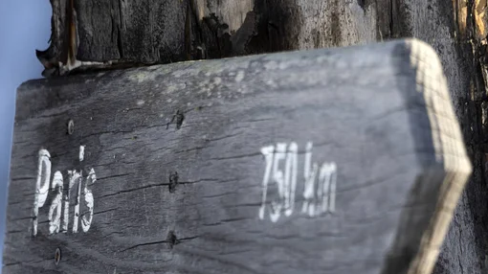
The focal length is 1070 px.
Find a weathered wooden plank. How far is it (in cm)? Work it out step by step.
Position in the image: (231, 186)
Edges: (9, 213), (464, 151)
Apparent size = √((464 − 9)² + (213 − 151)²) = 459 px
Real size ≈ 38.0 cm
Distance from the camera = focal length × real size / apparent size = 1070 × 38.0 / 459 = 88.6 cm
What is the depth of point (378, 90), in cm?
83.2
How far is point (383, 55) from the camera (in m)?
0.841
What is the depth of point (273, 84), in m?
0.885
